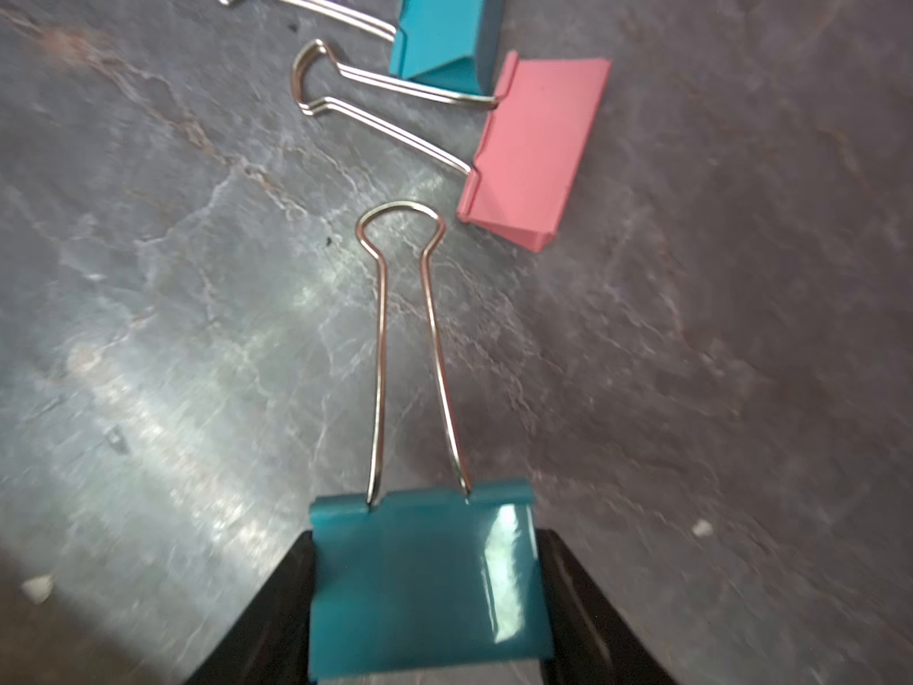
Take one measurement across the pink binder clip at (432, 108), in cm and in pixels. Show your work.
True size ≈ 9.9 cm
Endpoints: (294, 62), (580, 159)
Size in the image = √((580 − 294)² + (159 − 62)²) = 302 px
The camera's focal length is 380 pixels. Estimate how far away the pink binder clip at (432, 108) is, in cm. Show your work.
Depth = focal length × true size ÷ size in the image = 380 × 9.9 ÷ 302 = 12.5 cm
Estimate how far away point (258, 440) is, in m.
0.14
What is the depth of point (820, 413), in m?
0.15
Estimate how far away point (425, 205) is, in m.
0.14
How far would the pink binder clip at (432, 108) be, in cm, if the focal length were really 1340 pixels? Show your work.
Depth = focal length × true size ÷ size in the image = 1340 × 9.9 ÷ 302 = 43.9 cm
